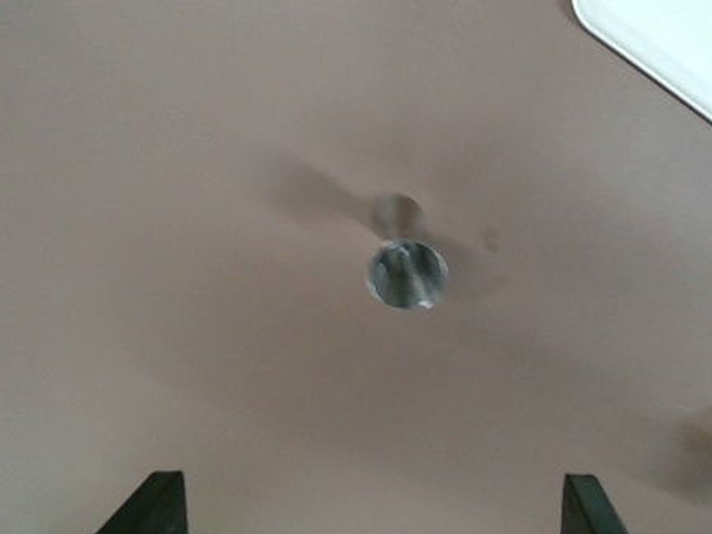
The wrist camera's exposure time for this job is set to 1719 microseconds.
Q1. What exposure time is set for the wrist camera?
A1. 1719 microseconds

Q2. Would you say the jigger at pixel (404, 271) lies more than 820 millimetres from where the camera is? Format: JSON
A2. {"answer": false}

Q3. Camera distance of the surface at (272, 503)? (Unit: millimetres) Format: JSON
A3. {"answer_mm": 599}

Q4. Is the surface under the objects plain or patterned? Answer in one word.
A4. Plain

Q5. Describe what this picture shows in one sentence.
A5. A small, shiny metal object with a round end is on a plain pinkish-beige surface, with part of a white object in the top right corner and two dark gripper fingers at the bottom edge.

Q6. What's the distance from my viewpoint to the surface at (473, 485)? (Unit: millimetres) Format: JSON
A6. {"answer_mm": 595}

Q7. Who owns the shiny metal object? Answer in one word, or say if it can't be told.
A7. Unknown

